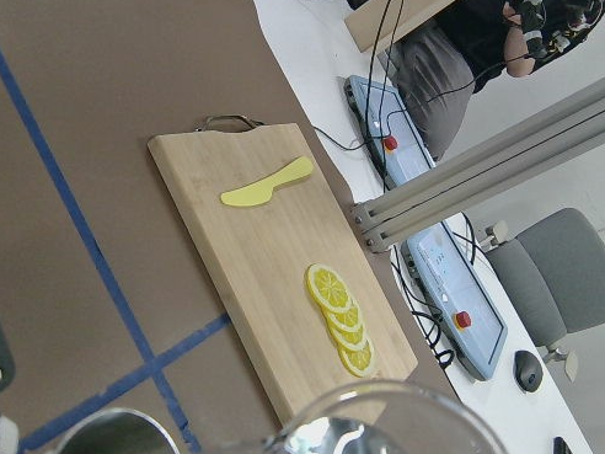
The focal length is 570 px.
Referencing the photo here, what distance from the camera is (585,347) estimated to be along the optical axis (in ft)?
8.321

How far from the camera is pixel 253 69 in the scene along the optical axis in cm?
71.2

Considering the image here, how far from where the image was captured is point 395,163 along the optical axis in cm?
112.5

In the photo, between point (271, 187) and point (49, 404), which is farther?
point (271, 187)

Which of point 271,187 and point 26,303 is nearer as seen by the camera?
point 26,303

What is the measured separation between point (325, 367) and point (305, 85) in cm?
63.4

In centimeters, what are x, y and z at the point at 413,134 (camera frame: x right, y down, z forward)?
(25.3, -20.9, 127.1)

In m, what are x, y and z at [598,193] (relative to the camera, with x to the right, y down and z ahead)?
(1.252, -0.140, 2.343)

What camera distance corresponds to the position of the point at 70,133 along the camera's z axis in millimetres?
459

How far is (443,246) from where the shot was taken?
1.135m

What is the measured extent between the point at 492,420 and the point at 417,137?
0.614 meters

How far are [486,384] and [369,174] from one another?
46.1 centimetres

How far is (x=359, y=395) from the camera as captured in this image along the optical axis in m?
0.185

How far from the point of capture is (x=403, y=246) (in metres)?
1.040

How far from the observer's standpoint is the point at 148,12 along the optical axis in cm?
59.8

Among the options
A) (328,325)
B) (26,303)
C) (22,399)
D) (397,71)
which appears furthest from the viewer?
(397,71)

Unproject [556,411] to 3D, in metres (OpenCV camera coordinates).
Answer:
(0.588, 0.427, 1.310)

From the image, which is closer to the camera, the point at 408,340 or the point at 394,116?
the point at 408,340

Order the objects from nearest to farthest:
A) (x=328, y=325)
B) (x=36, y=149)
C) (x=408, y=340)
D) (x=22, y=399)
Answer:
(x=22, y=399), (x=36, y=149), (x=328, y=325), (x=408, y=340)

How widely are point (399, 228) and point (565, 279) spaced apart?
1.633 meters

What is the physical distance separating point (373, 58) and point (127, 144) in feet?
2.968

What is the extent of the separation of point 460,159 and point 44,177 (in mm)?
437

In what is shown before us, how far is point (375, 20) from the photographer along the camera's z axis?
4.233ft
